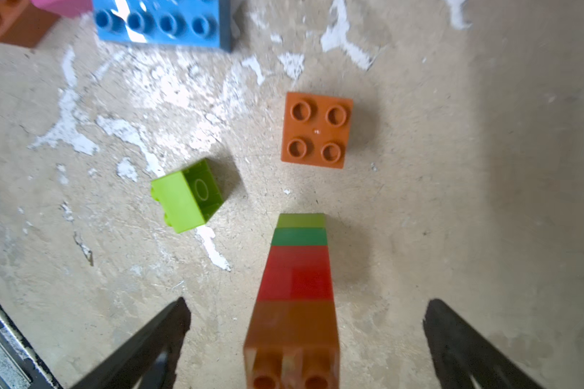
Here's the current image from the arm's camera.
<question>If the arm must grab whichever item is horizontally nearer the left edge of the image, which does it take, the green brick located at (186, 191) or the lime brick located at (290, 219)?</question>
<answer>The green brick</answer>
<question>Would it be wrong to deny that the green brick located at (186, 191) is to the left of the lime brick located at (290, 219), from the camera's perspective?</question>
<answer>Yes</answer>
